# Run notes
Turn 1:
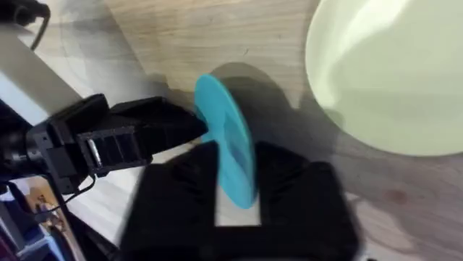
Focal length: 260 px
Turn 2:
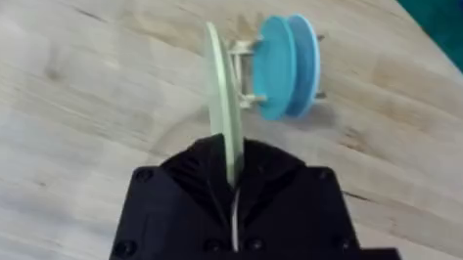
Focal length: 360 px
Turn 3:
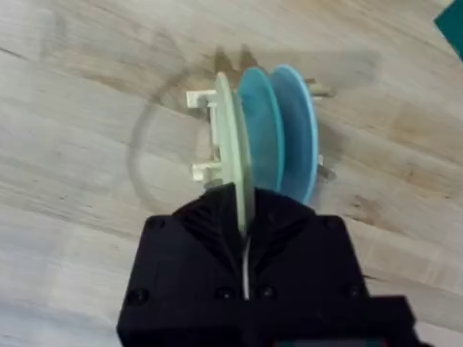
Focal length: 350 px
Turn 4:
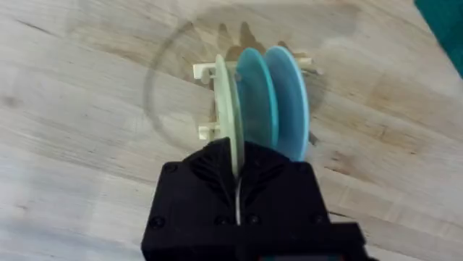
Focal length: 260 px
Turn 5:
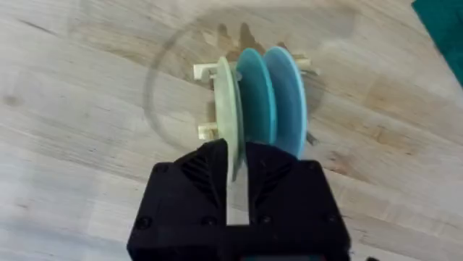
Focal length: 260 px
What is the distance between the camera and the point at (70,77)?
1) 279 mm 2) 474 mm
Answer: 1)
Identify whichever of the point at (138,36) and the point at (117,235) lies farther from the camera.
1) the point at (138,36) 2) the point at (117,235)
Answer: 2)
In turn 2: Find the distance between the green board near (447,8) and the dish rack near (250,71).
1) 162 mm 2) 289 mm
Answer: 2)
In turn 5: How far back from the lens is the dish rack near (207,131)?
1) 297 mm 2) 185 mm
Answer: 1)
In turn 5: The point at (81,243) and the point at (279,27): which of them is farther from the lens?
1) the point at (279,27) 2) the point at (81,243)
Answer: 2)
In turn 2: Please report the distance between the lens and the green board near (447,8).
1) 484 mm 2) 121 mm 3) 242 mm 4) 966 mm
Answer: 1)
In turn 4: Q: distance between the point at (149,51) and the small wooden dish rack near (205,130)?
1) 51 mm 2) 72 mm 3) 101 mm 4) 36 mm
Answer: 3)
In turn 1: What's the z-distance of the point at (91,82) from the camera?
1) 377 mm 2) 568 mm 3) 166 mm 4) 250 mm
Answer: 1)
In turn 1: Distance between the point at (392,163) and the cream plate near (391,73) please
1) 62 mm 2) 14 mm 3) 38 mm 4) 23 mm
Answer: 1)
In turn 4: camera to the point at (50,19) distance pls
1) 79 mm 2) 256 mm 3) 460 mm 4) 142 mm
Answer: 2)
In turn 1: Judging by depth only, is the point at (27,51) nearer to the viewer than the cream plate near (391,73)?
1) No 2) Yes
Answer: 1)
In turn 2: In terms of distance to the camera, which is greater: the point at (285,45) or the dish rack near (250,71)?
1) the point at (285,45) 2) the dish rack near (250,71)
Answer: 2)
